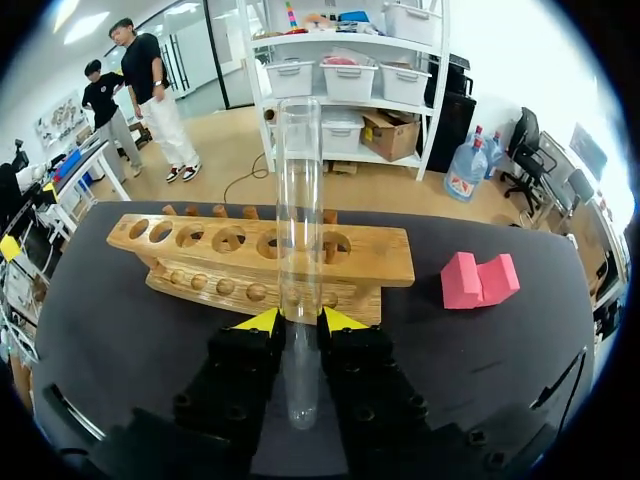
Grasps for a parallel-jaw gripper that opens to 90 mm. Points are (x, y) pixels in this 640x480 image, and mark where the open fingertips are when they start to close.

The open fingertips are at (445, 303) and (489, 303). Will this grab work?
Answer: No

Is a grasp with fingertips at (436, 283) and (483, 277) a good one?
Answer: Yes

